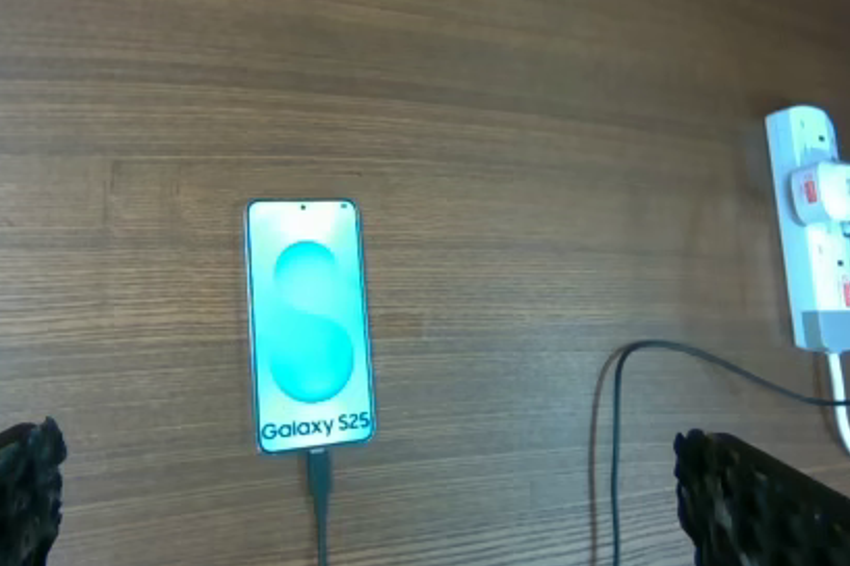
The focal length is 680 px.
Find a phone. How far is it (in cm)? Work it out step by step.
Location: (304, 232)
Endpoints: (299, 201), (317, 446)
Apparent size = sqrt((317 - 299)^2 + (446 - 201)^2) = 246 px
Actual size: about 14.3 cm
Depth = focal length * actual size / apparent size = 680 * 14.3 / 246 = 39.5 cm
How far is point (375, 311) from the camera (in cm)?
42.0
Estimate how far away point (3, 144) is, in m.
0.36
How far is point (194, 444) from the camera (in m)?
0.37
